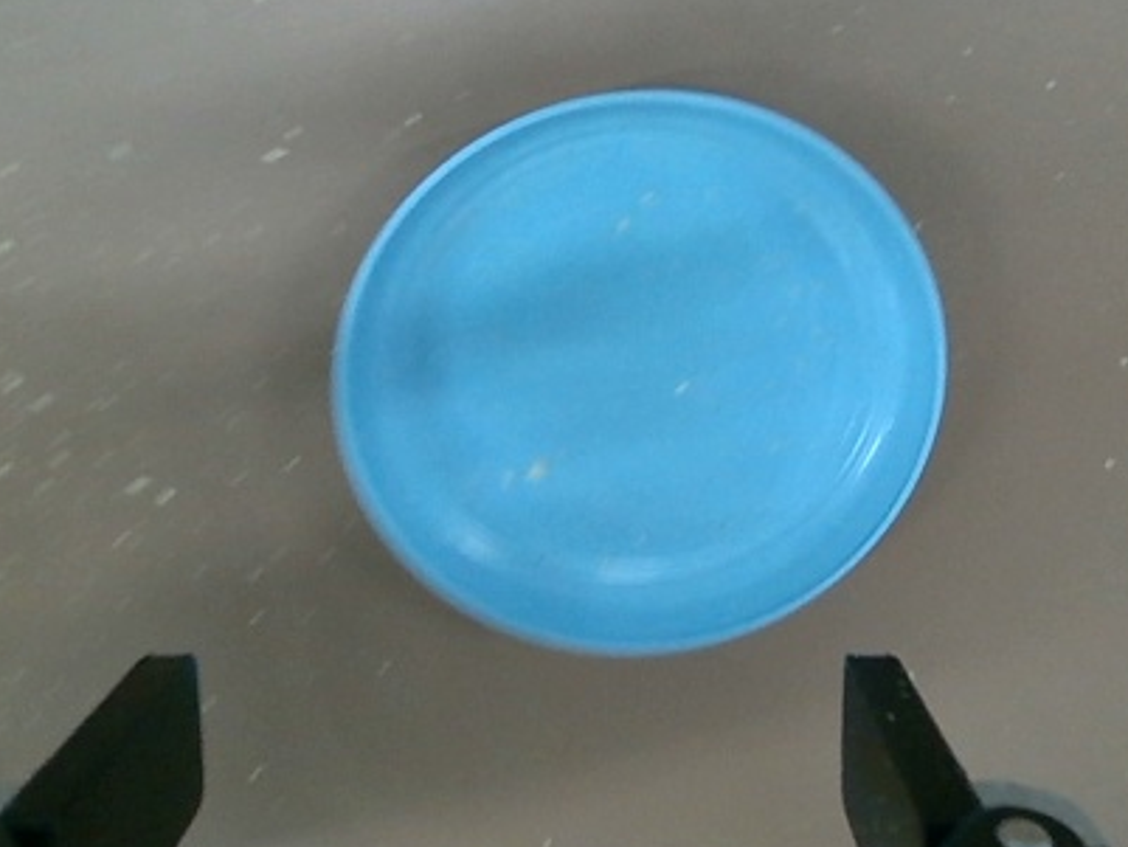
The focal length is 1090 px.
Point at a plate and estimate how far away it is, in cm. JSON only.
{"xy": [645, 344], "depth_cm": 37.1}
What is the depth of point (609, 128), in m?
0.340
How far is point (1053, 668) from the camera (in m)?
0.434
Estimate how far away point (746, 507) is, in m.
0.390
